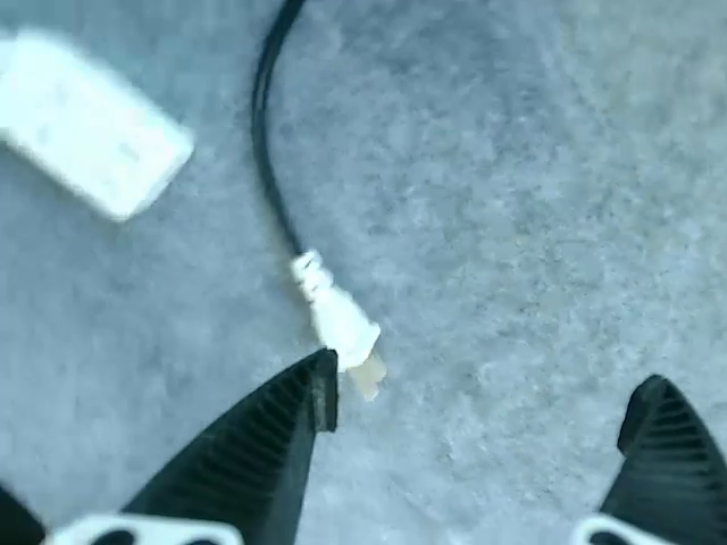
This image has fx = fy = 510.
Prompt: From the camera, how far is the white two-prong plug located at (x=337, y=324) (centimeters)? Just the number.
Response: 16.9

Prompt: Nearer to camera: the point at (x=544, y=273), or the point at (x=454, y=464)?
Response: point at (x=544, y=273)

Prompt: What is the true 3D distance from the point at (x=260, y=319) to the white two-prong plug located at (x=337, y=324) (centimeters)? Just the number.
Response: 2.8

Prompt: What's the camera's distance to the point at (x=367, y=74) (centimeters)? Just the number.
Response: 15.1

